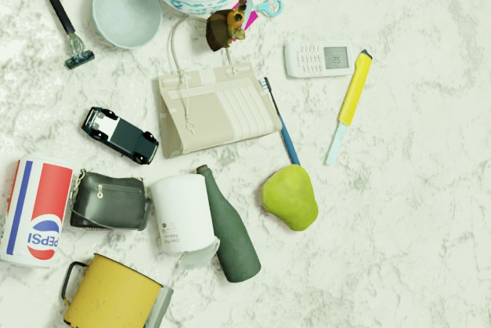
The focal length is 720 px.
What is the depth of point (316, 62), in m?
1.183
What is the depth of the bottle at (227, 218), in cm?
104.6
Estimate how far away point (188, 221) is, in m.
0.963
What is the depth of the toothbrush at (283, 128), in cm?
114.5
